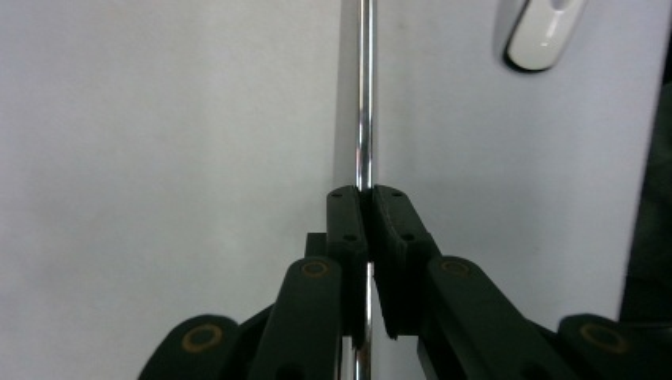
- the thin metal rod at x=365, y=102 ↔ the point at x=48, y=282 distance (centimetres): 12
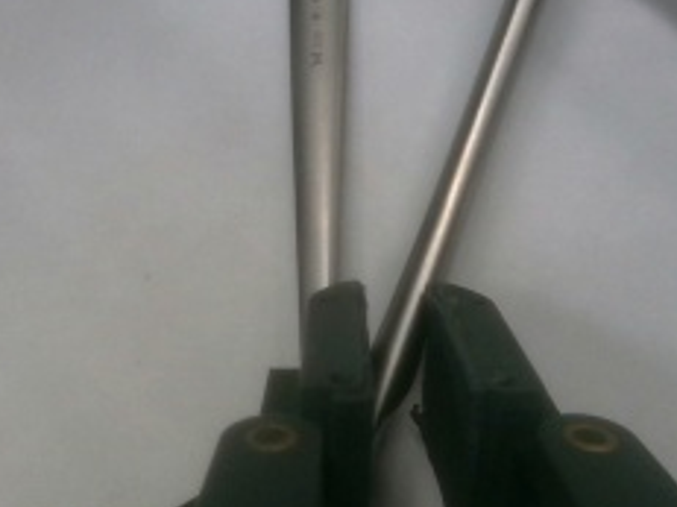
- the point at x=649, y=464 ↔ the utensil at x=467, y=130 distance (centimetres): 8
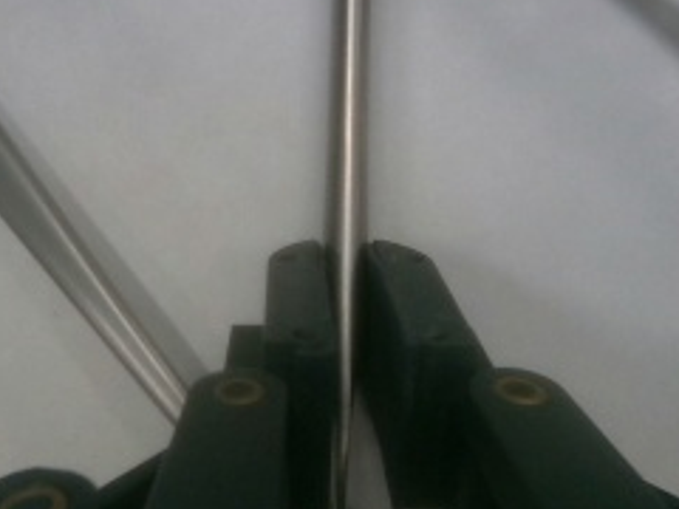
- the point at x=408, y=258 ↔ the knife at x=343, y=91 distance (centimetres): 4
